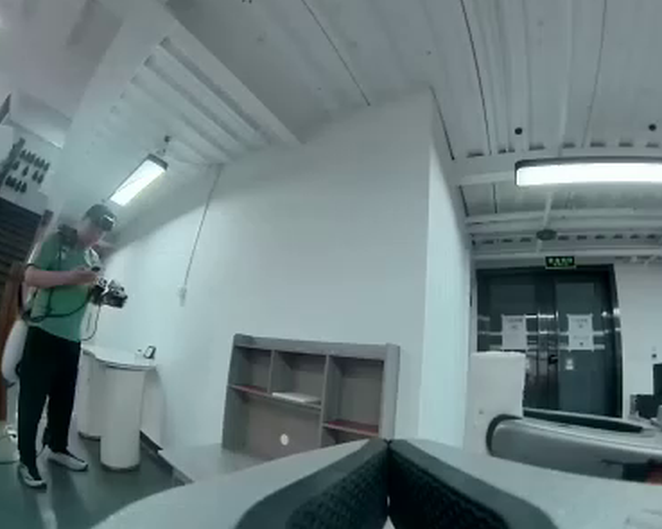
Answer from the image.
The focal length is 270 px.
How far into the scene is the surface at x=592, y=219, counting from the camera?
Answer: 6.2 ft
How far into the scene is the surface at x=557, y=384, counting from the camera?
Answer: 7.8 ft
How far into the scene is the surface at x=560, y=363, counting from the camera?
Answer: 8.0 ft
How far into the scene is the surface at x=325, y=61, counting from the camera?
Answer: 5.0 ft
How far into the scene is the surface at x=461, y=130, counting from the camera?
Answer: 5.9 ft
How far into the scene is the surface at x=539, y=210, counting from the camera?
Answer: 7.6 ft
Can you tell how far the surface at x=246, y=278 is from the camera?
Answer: 5.6 ft
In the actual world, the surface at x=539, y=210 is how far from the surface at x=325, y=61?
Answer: 7.9 ft
